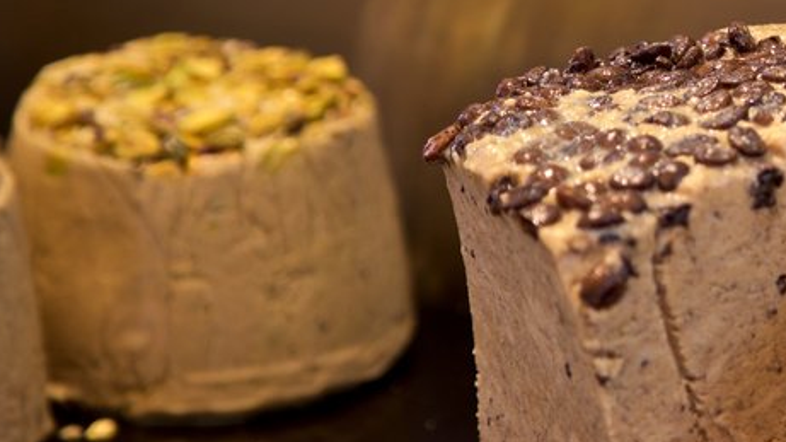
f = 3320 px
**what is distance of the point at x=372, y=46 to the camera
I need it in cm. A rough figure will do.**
114 centimetres.

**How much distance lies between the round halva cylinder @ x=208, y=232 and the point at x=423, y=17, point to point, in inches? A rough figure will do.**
6 inches.

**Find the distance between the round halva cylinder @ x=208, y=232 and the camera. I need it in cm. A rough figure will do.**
101 centimetres.

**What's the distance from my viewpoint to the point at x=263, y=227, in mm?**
1016 millimetres.

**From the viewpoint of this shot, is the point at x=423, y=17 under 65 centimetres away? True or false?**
False.

